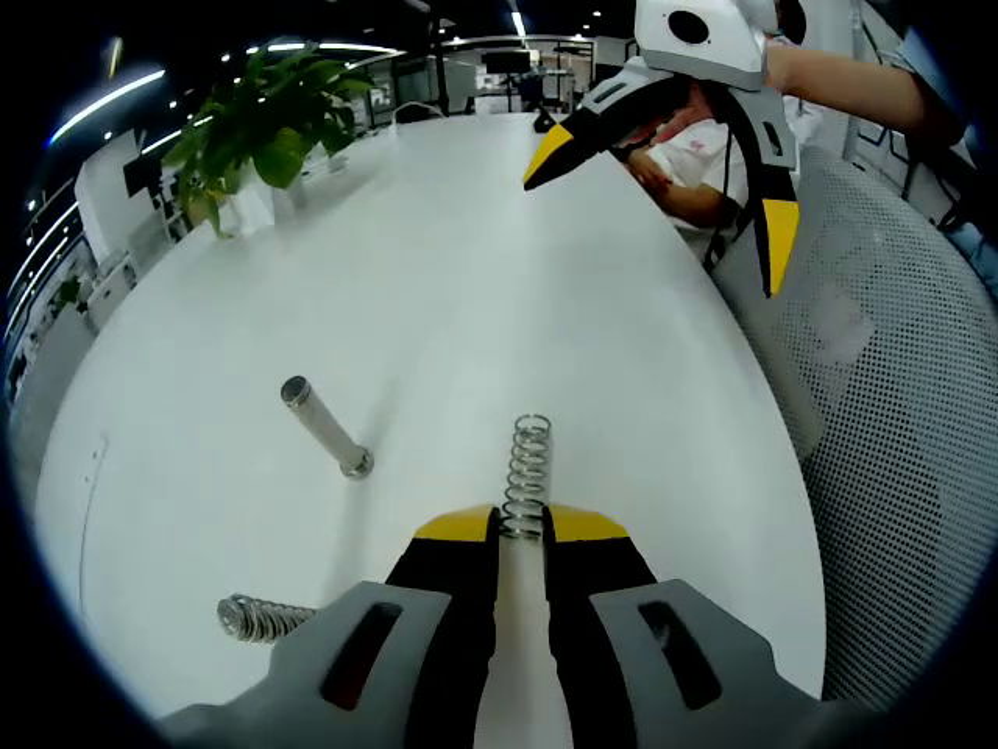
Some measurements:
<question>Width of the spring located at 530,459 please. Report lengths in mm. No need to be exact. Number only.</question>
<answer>17</answer>
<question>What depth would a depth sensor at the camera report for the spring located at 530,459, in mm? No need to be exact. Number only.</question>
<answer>139</answer>
